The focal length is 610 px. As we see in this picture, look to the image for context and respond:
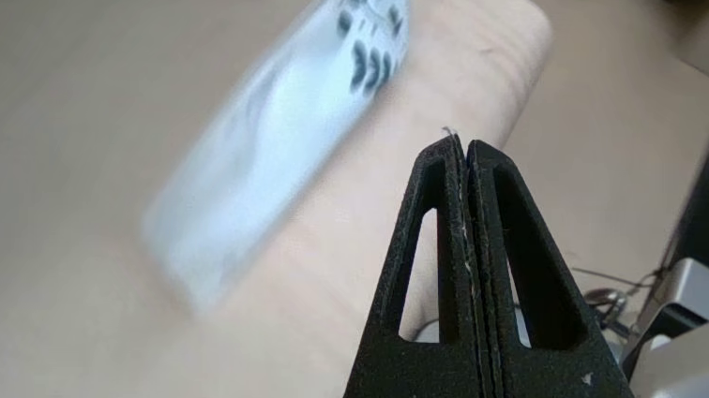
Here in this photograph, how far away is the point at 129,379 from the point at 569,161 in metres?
1.150

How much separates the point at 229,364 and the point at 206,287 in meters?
0.045

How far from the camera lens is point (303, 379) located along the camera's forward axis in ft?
1.018

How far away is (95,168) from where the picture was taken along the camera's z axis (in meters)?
0.357

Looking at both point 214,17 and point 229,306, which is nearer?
point 229,306

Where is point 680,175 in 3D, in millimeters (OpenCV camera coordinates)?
(738, -53, 1319)

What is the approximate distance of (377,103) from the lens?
399 millimetres

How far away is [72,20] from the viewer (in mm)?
399

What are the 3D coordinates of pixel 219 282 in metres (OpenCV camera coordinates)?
(-0.071, 0.044, 0.334)

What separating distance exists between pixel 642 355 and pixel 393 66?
349mm

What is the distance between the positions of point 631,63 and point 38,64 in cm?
138.1

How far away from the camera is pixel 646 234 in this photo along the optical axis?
1.244 m

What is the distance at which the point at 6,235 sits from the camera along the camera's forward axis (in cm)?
33.2

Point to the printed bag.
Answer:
[287, 105]

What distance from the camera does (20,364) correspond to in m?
0.298

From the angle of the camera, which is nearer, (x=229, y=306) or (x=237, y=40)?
(x=229, y=306)

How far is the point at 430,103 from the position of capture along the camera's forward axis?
15.91 inches
